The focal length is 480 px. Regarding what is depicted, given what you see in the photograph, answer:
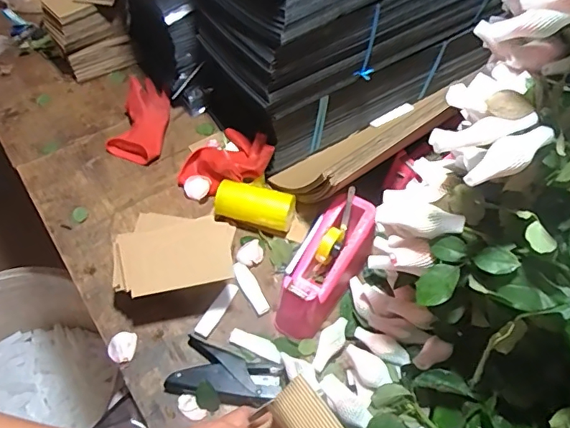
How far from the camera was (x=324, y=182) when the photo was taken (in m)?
0.661

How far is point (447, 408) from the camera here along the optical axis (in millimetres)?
576

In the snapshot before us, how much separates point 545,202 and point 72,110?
880 mm

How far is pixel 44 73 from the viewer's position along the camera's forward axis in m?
1.045

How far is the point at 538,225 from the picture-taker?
1.449 ft

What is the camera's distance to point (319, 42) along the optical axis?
0.666 meters

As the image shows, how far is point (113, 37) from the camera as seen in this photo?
3.233 ft

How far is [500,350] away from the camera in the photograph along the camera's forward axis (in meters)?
0.498

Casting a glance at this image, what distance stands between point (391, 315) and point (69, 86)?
809mm

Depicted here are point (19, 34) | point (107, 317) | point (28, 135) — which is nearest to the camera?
point (107, 317)

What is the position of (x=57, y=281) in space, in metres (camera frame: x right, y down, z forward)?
(-0.603, 0.180, 1.278)

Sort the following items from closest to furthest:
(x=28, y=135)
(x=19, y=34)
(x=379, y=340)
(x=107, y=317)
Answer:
1. (x=379, y=340)
2. (x=107, y=317)
3. (x=28, y=135)
4. (x=19, y=34)

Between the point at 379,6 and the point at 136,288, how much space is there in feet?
1.722

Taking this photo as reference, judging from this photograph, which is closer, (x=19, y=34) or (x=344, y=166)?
(x=344, y=166)

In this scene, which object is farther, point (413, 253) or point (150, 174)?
point (150, 174)

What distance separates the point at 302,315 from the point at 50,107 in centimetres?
70.8

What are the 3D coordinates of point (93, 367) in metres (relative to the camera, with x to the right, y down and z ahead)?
(-0.541, 0.434, 1.363)

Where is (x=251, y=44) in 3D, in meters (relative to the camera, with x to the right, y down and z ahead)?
(-0.047, -0.239, 0.678)

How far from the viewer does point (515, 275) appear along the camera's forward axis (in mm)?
463

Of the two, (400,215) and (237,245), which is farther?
(237,245)

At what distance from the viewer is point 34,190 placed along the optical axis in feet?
2.762

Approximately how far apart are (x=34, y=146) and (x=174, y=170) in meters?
0.294

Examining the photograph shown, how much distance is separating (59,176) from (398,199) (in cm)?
63.0
